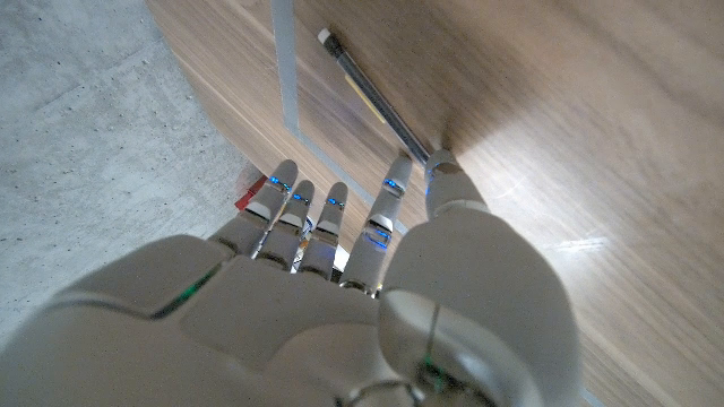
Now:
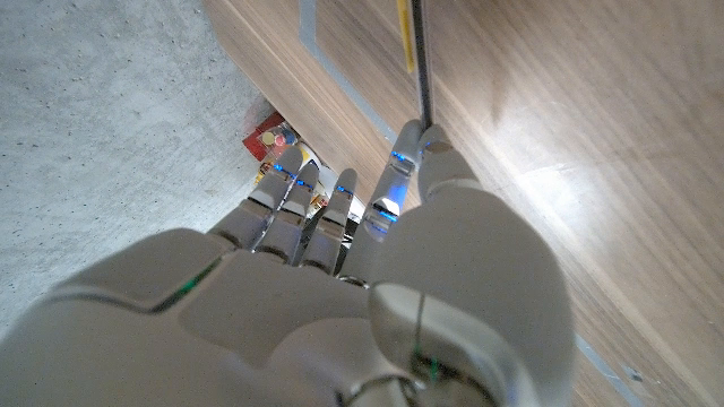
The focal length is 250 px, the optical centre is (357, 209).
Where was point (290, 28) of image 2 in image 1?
[274, 116]
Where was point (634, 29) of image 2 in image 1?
[589, 144]
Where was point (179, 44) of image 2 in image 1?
[171, 127]
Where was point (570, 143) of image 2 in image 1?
[551, 227]
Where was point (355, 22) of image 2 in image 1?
[334, 116]
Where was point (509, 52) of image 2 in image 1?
[480, 152]
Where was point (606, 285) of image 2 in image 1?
[617, 355]
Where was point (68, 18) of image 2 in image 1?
[63, 120]
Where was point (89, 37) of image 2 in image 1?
[83, 133]
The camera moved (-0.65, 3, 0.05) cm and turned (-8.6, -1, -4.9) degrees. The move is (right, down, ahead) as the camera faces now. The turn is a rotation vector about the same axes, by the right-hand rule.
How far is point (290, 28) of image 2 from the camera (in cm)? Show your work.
Same point in image 1: (274, 116)
Lens distortion: small, but non-square pixels can throw off triangulation
Estimated depth: about 25.2 cm
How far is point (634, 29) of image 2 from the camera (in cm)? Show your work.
Same point in image 1: (589, 144)
Lens distortion: small, but non-square pixels can throw off triangulation
Estimated depth: about 8.9 cm
